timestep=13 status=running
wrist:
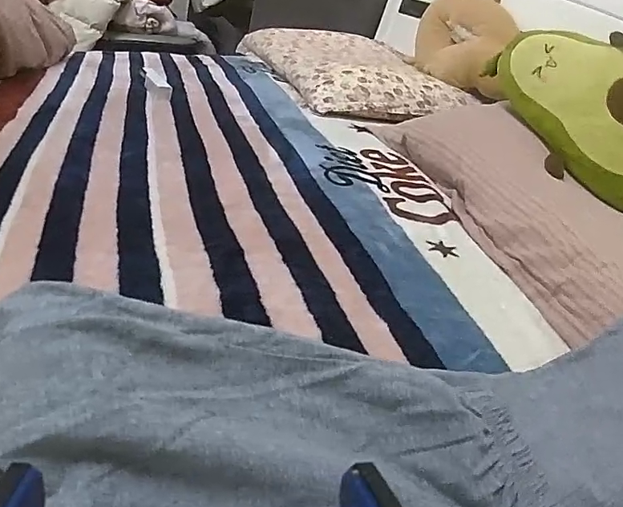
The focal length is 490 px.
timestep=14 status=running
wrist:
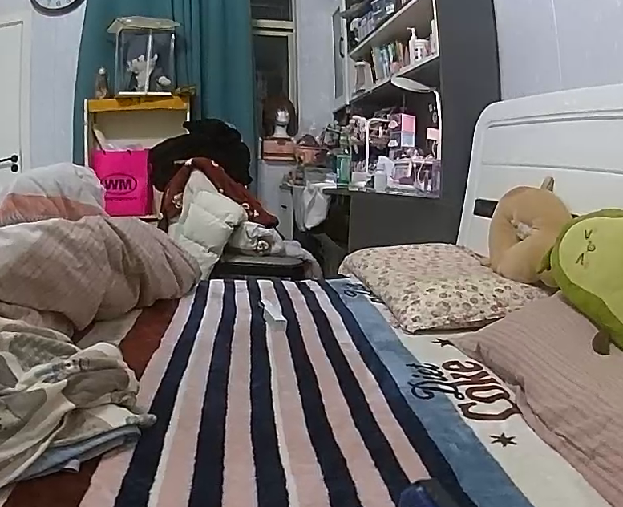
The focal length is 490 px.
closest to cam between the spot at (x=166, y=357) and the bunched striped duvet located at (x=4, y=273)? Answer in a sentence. Checking the spot at (x=166, y=357) against the bunched striped duvet located at (x=4, y=273), the one with less depth is the bunched striped duvet located at (x=4, y=273).
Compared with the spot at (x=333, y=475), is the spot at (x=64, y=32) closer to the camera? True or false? False
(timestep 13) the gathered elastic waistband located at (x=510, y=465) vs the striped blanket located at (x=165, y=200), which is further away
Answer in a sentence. Of the gathered elastic waistband located at (x=510, y=465) and the striped blanket located at (x=165, y=200), the camera is farther from the striped blanket.
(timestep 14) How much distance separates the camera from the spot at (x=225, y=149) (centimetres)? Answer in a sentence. The spot at (x=225, y=149) has a depth from the camera of 227.0 cm.
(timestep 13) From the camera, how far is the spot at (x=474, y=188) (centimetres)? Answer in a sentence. The camera is separated from the spot at (x=474, y=188) by 61.3 cm.
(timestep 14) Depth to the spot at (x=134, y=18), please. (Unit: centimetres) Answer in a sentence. The distance from the camera to the spot at (x=134, y=18) is 255.6 cm.
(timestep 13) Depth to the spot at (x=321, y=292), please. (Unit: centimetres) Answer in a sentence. Looking through the camera, the spot at (x=321, y=292) is about 40.1 cm away.
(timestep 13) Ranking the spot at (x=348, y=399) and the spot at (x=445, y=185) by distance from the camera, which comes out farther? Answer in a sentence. Of the spot at (x=348, y=399) and the spot at (x=445, y=185), the more distant from the viewpoint is the spot at (x=445, y=185).
